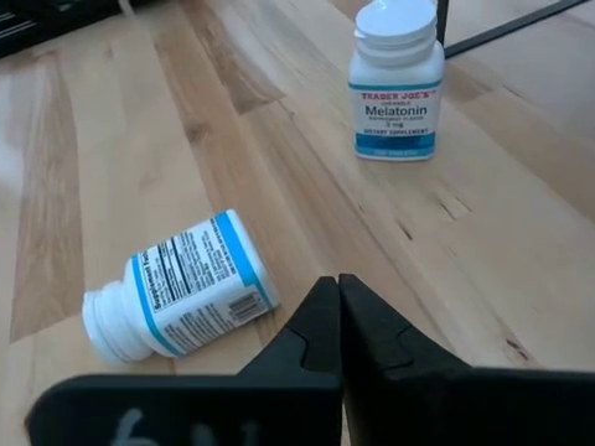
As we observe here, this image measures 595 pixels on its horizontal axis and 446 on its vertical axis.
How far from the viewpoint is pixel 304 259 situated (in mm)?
220

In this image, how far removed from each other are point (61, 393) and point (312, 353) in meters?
0.038

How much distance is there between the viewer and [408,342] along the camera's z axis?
0.068m

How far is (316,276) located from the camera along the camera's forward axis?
212mm

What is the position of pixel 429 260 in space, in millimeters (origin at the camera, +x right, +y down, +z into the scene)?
(68, 19, 205)

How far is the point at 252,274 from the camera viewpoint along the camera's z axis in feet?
0.584

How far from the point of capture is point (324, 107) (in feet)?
0.980

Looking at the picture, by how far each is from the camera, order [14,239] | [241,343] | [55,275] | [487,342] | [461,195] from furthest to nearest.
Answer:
[14,239] > [55,275] > [461,195] > [241,343] > [487,342]

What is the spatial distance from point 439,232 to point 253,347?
114mm

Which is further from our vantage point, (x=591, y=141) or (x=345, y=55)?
(x=345, y=55)

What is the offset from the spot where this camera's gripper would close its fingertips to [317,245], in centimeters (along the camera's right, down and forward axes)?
(0.1, -0.7, 11.5)

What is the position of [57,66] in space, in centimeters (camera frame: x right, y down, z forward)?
(-26.1, -17.0, 43.4)

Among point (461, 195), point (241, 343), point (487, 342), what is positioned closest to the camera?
point (487, 342)

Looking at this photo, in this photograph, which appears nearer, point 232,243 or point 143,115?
point 232,243

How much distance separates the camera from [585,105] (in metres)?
0.249

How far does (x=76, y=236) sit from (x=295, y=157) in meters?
0.156

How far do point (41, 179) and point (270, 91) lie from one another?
194 mm

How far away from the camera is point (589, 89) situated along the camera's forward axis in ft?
0.843

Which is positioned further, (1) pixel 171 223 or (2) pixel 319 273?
(1) pixel 171 223

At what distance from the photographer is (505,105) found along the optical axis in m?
0.263

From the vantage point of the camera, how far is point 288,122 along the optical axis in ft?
0.974

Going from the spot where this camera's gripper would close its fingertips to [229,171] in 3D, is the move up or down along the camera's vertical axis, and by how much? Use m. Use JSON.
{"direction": "up", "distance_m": 0.055}

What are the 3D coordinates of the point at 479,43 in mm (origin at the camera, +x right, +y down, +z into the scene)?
(140, -138, 309)

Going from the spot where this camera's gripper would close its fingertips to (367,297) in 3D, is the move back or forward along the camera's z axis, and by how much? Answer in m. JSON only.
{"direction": "back", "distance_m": 0.019}

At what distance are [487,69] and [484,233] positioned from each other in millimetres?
147

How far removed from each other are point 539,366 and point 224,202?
18.9 centimetres

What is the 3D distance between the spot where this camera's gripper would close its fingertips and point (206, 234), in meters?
0.101
